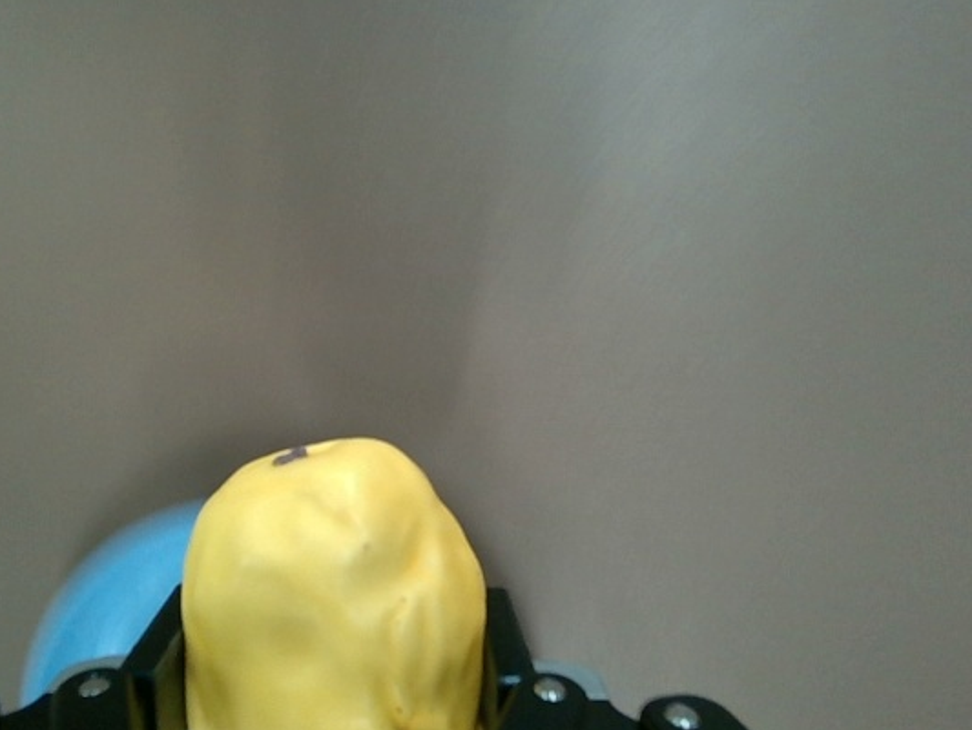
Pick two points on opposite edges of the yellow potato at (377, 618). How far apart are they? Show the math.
True span: about 5.6 cm
Edges: (183, 618), (486, 618)
Span in the image = 486 - 183 = 303 px
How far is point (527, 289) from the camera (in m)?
0.25
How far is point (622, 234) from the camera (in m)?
0.24
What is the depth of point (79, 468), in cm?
28.4
